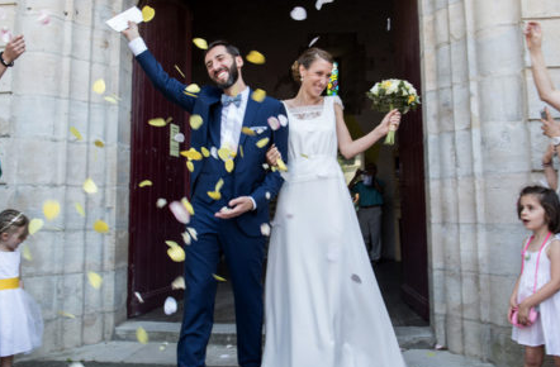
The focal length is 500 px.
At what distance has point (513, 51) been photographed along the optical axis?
136 inches

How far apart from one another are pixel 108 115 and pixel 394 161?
5.68m

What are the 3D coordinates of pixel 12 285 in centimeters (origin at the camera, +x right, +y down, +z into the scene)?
(-164, 62, 306)

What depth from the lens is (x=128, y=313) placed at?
166 inches

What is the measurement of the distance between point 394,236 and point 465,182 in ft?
16.9

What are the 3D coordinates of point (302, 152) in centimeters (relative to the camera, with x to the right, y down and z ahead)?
(13, -18, 295)

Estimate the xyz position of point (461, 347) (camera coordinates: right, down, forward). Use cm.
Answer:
(124, 112, 355)

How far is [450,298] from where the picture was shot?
11.9 feet

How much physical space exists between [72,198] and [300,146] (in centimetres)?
188

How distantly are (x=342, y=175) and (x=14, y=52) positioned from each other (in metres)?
1.90

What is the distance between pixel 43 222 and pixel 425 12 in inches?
128

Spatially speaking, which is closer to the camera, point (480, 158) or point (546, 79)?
point (546, 79)

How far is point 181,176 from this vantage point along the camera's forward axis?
530 cm

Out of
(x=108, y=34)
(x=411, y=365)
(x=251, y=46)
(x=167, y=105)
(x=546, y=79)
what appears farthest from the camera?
(x=251, y=46)

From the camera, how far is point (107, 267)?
3.90 m

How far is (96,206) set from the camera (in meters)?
3.85

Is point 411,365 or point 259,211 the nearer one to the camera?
point 259,211

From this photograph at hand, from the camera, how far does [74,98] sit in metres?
3.79

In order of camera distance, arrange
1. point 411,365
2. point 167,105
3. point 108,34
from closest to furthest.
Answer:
point 411,365 → point 108,34 → point 167,105

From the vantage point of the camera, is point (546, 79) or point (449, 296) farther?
point (449, 296)

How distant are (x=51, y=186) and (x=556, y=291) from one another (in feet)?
10.7

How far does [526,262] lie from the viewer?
2.67m

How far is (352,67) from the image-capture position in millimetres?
9639
